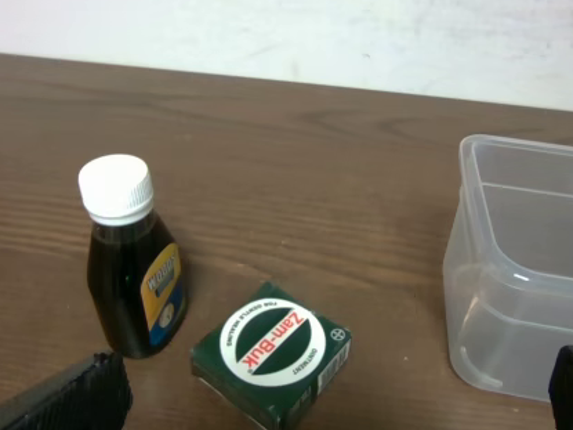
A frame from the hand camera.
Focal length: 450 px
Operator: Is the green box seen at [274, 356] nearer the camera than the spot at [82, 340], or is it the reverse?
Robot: The green box seen at [274, 356] is nearer the lens.
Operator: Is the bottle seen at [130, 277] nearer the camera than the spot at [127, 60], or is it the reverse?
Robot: The bottle seen at [130, 277] is nearer the lens.
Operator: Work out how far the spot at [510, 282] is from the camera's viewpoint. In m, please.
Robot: Depth: 0.185 m.
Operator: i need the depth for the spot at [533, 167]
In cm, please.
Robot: The spot at [533, 167] sits about 28.0 cm away.
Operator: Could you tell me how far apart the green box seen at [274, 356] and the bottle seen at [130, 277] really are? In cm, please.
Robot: About 8.2 cm apart.
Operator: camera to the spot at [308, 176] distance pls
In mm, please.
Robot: Somewhere near 416 mm.
